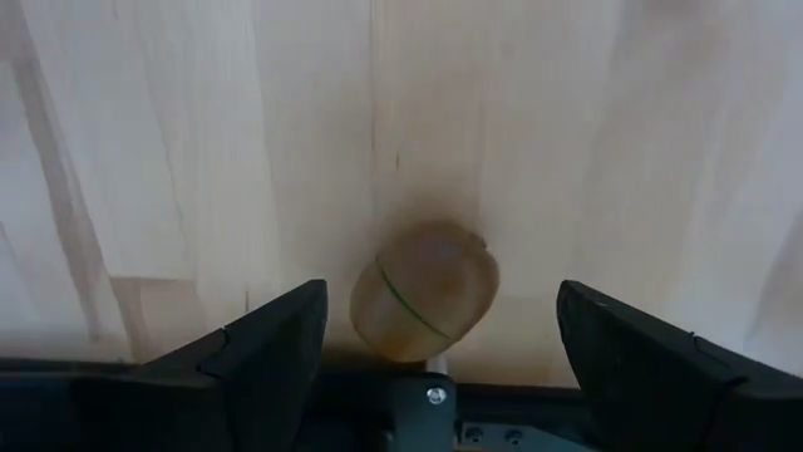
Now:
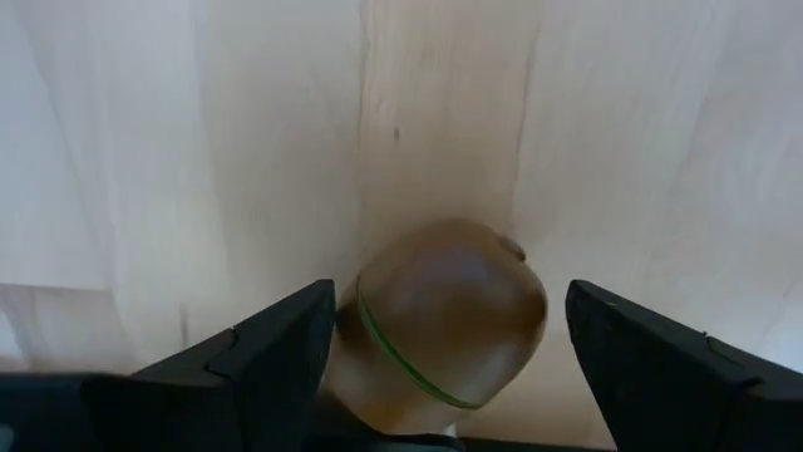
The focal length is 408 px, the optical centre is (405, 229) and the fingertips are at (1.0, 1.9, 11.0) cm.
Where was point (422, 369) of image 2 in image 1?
[419, 314]
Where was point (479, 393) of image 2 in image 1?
[456, 330]
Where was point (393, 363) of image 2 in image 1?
[402, 309]
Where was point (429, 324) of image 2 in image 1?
[424, 293]
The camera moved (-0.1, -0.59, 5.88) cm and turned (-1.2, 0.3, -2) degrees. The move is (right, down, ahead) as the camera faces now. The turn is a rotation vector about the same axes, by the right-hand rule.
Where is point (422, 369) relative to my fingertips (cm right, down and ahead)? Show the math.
Same point in image 1: (419, 314)
Lens distortion: small
Without the rotation = (419, 314) rotated by (1.2, -0.3, 2) degrees = (414, 306)
Disparity in y = 306 - 369 = -63 px
Pixels from centre = 306 - 229 = 77 px
Depth = (focal length * move down - pixels from centre * move ahead) / disparity = (408 * (-0.59) - 77 * 5.88) / (-63) = (-240.72 - 452.76) / (-63) = -693.48 / (-63) = 11.0 cm
Right of the camera = (x - centre x) * depth / focal length = (422 - 405) * 11.0 / 408 = 0.5 cm
Down from the camera = (y - centre y) * depth / focal length = (369 - 229) * 11.0 / 408 = 3.8 cm
From the fingertips = (right, down, depth) - fingertips = (0.5, 3.8, 11.0) - (1.0, 1.9, 11.0) = (-0.5, 1.9, 0.0) cm
Between the fingers? maybe
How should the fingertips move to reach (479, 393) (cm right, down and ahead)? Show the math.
Same point in image 1: (456, 330)
Lens distortion: small
Without the rotation = (456, 330) rotated by (1.2, -0.3, 2) degrees = (450, 323)
Disparity in y = 323 - 393 = -70 px
Pixels from centre = 323 - 229 = 94 px
Depth = (focal length * move down - pixels from centre * move ahead) / disparity = (408 * (-0.59) - 94 * 5.88) / (-70) = (-240.72 - 552.72) / (-70) = -793.44 / (-70) = 11.3 cm
Right of the camera = (x - centre x) * depth / focal length = (479 - 405) * 11.3 / 408 = 2.0 cm
Down from the camera = (y - centre y) * depth / focal length = (393 - 229) * 11.3 / 408 = 4.5 cm
From the fingertips = (right, down, depth) - fingertips = (2.0, 4.5, 11.3) - (1.0, 1.9, 11.0) = (1.0, 2.6, 0.3) cm
Between the fingers? no
